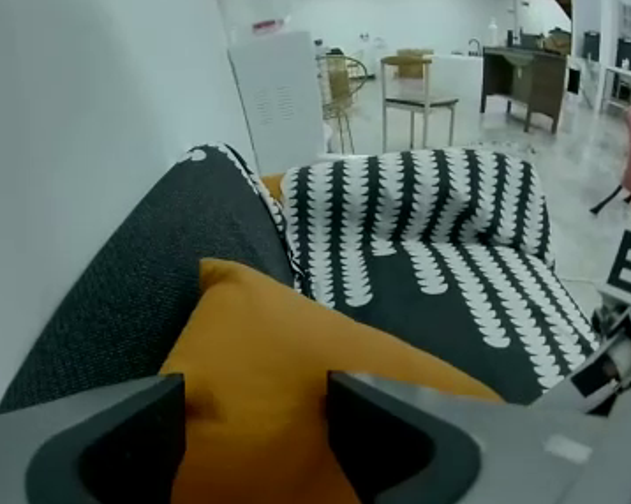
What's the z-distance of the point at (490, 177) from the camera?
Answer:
The point at (490, 177) sits about 48.3 cm away.
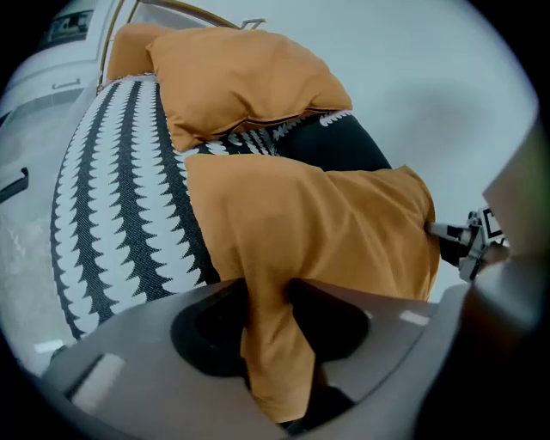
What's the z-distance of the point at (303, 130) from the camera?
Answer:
The point at (303, 130) sits about 36.7 cm away.
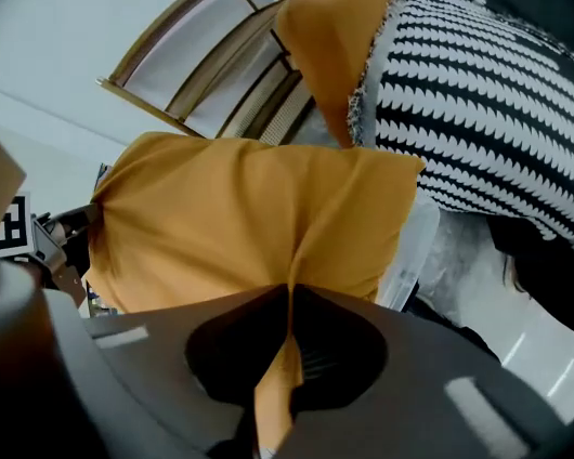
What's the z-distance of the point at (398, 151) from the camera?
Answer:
The point at (398, 151) sits about 26.3 cm away.
